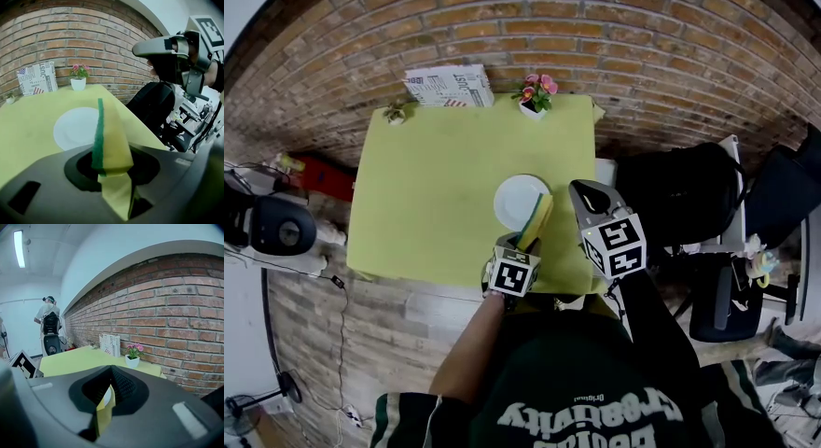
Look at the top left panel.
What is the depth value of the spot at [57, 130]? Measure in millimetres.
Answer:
136 millimetres
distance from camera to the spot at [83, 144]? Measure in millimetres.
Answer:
134 millimetres
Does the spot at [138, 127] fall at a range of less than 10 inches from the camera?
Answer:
Yes
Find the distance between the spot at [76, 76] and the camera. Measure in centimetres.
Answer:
30.1 centimetres
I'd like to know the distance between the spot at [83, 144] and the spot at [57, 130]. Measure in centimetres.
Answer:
7.9 centimetres
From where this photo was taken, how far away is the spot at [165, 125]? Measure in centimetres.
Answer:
41.7 centimetres
